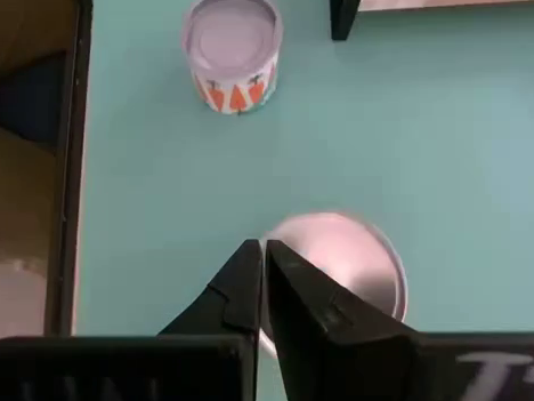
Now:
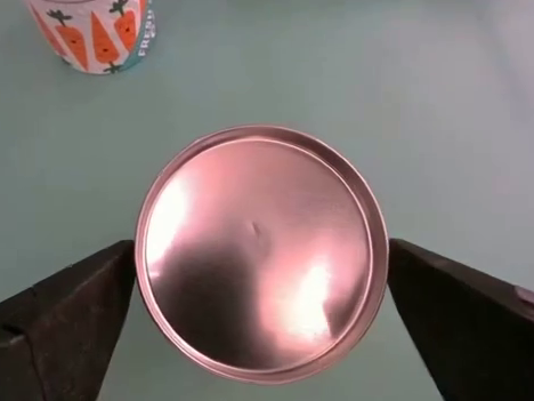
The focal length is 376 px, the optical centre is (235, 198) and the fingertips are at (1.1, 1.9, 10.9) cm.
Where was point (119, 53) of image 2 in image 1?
[246, 104]
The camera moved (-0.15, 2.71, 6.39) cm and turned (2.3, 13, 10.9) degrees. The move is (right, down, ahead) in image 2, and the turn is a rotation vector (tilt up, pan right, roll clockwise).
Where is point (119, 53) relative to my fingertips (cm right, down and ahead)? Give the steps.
Same point in image 1: (246, 104)
Lens distortion: small
With the camera's turn undone = (246, 104) rotated by (-2.3, -13, -10.9) degrees = (143, 126)
Disparity in y = 126 - 53 = 73 px
Pixels from centre = 126 - 198 = -72 px
Depth = (focal length · move down - pixels from centre · move ahead) / disparity = (376 · 2.71 - (-72) · 6.39) / 73 = (1018.96 - (-460.08)) / 73 = 1479.04 / 73 = 20.3 cm
Right of the camera = (x - centre x) · depth / focal length = (119 - 235) · 20.3 / 376 = -6.3 cm
Down from the camera = (y - centre y) · depth / focal length = (53 - 198) · 20.3 / 376 = -7.8 cm
From the fingertips = (right, down, depth) - fingertips = (-6.3, -7.8, 20.3) - (1.1, 1.9, 10.9) = (-7.4, -9.7, 9.4) cm
Between the fingers? no
